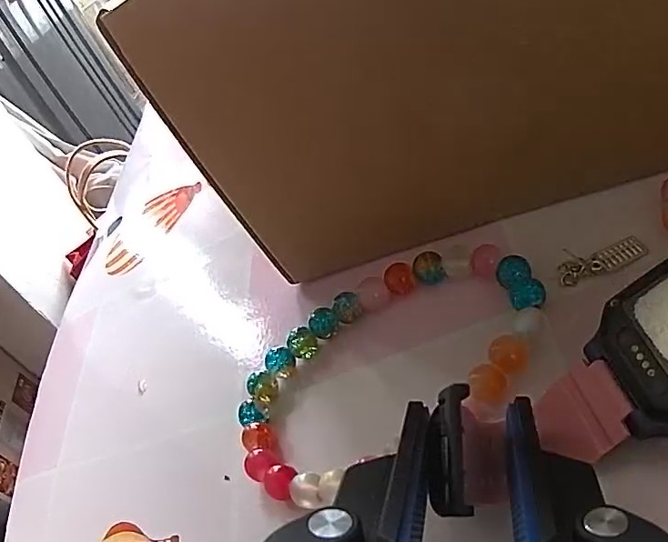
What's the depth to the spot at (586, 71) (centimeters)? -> About 13.7 cm.
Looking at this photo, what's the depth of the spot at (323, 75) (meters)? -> About 0.143 m.
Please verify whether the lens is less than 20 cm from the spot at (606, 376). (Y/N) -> Y.
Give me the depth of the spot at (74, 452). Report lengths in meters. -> About 0.220 m.
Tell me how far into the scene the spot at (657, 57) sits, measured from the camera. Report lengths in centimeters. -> About 13.2 cm.
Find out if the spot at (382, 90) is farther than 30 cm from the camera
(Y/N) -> N.
